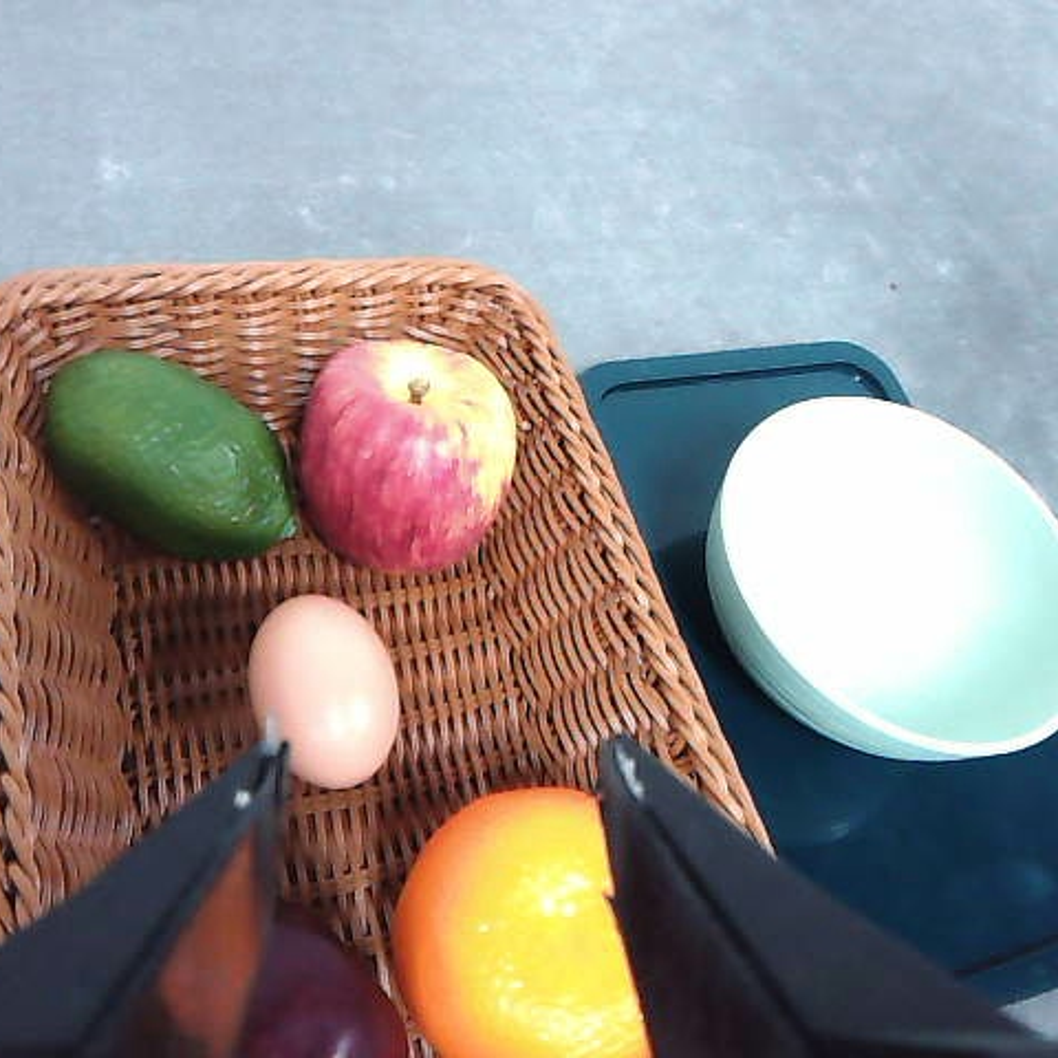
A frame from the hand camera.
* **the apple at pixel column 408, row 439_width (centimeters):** 6.8
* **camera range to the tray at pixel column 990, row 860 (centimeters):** 36.0
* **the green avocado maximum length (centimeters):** 8.5
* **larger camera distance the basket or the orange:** basket
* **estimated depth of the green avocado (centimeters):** 29.9
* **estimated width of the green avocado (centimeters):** 5.3
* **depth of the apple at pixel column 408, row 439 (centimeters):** 29.8
